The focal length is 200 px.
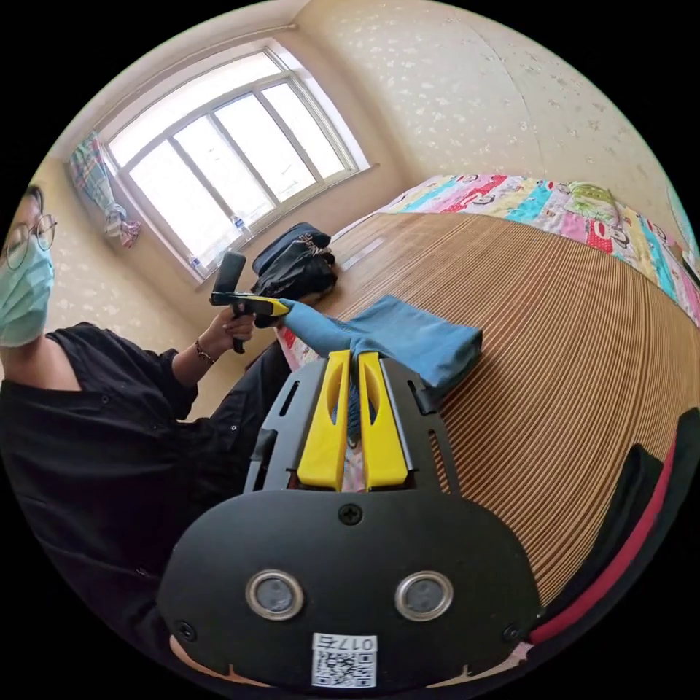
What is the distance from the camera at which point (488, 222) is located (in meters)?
0.553

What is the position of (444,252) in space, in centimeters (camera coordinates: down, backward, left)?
(-33.6, -56.4, -29.7)

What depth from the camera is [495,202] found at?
0.627 m

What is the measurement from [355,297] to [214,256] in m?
1.520

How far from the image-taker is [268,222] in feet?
4.586

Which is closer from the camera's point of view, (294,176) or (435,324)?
(435,324)

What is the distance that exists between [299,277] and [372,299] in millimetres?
267

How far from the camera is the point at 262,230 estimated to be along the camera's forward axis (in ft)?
4.462

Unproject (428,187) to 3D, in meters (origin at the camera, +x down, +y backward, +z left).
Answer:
(-1.234, -1.111, -0.559)

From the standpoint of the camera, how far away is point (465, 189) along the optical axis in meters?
0.840

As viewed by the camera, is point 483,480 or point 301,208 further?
point 301,208

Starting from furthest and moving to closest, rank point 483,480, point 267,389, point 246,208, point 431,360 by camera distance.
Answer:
point 246,208 > point 267,389 > point 431,360 > point 483,480

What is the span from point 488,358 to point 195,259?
1938 mm

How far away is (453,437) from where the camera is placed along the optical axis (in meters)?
0.276

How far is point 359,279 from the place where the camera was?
0.692 metres

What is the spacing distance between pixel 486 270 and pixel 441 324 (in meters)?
0.250

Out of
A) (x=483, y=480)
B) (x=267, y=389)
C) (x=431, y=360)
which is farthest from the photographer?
(x=267, y=389)

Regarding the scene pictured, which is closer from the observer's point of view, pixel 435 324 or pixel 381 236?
pixel 435 324

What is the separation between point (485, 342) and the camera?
1.118ft

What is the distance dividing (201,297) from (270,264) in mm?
1040

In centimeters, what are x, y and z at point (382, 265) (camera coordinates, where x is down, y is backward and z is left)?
(-33.2, -68.3, -11.2)

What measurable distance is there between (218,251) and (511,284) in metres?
1.922

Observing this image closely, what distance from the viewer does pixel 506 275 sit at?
399mm
